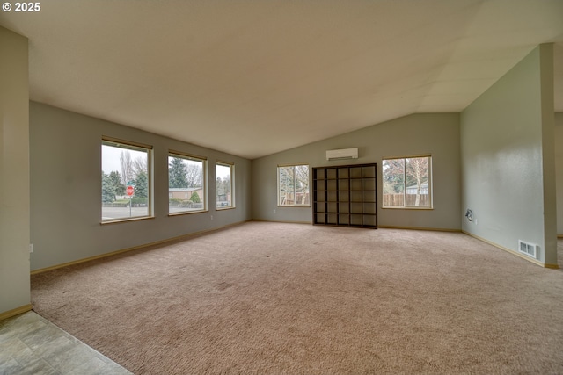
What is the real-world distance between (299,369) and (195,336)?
81 centimetres

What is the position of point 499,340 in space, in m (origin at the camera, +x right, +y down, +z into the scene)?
(1.56, 1.10, 1.55)

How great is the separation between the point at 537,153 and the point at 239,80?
440 centimetres

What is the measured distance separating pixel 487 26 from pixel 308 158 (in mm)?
4868

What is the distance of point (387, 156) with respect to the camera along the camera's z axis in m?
6.18

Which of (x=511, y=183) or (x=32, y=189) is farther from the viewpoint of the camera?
(x=511, y=183)

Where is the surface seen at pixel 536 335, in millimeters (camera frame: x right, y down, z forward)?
(1879, 1097, 1597)

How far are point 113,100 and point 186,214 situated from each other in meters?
2.92

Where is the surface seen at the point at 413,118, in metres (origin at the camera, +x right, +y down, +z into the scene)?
(3.62, -1.91, 5.96)

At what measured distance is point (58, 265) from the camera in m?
3.16

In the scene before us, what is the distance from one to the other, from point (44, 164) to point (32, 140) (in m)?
0.34

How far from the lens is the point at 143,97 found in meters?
3.14

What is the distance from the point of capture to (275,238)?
4.98 meters

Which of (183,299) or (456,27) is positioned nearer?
(183,299)

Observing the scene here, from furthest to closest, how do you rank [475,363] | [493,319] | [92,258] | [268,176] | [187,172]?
[268,176] → [187,172] → [92,258] → [493,319] → [475,363]

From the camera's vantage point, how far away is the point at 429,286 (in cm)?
242

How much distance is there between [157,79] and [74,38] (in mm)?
837

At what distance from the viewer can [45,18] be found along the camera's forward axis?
5.93 ft

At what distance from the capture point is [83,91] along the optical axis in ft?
9.39

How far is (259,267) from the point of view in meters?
3.10

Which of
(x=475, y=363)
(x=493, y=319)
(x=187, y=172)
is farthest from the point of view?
(x=187, y=172)

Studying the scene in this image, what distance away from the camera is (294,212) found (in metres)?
7.32

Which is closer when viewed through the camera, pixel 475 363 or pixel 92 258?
pixel 475 363
